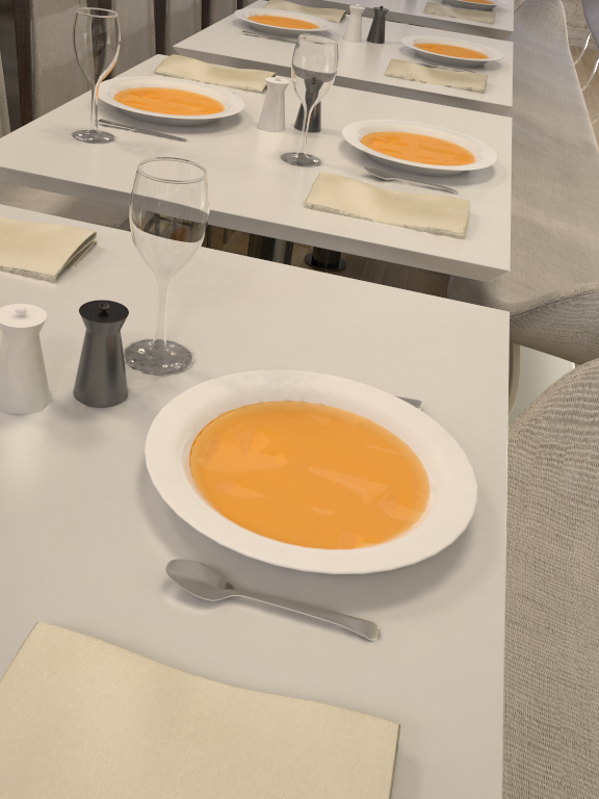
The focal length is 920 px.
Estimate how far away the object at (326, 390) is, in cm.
89.9
